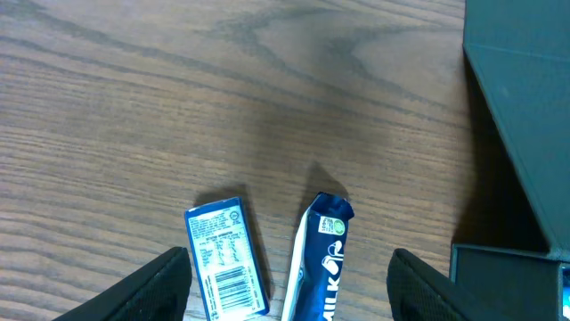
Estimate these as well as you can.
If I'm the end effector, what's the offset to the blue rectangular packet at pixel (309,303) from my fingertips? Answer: right 1.5 cm; down 8.6 cm; forward 5.1 cm
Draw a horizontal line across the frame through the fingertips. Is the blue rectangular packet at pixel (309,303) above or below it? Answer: below
